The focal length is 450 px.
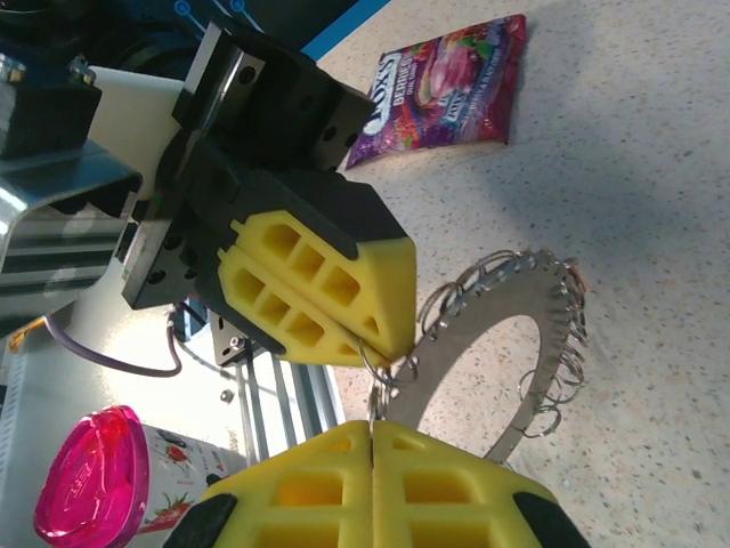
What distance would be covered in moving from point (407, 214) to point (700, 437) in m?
0.255

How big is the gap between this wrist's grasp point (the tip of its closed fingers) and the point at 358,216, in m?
0.073

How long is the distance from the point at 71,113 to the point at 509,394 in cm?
27.0

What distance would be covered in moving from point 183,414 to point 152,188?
352 millimetres

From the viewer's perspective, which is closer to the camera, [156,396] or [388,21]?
[156,396]

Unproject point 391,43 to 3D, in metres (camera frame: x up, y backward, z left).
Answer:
(0.266, -0.503, -0.028)

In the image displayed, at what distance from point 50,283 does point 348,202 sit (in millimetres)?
84

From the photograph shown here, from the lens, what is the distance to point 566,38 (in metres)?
0.377

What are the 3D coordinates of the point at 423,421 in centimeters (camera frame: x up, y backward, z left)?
(-9.9, -31.0, -4.0)

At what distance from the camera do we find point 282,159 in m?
0.158

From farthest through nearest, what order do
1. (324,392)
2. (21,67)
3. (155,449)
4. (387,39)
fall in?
(387,39), (324,392), (155,449), (21,67)

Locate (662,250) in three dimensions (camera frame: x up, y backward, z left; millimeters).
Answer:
(17, -274, -183)

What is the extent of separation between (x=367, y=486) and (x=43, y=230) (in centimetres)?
8.3

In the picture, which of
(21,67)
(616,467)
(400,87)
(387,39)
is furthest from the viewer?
(387,39)

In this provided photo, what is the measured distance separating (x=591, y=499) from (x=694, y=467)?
0.174 feet

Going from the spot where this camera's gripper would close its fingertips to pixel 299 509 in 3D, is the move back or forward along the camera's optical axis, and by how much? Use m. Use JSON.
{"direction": "back", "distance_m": 0.033}

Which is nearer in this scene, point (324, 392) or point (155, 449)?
point (155, 449)

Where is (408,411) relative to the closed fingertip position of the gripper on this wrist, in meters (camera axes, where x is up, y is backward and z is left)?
(-0.008, -0.051, -0.012)

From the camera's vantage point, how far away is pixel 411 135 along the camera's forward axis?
39.9 centimetres

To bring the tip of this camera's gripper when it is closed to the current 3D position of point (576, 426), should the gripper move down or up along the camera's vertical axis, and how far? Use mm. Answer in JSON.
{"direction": "down", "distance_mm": 52}

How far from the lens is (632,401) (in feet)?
0.823

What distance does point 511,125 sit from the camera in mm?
371

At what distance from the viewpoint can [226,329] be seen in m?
0.446

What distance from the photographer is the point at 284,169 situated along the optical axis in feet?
0.507

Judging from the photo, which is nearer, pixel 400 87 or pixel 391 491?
pixel 391 491

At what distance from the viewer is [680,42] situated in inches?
12.65

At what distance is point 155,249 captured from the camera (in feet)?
0.490
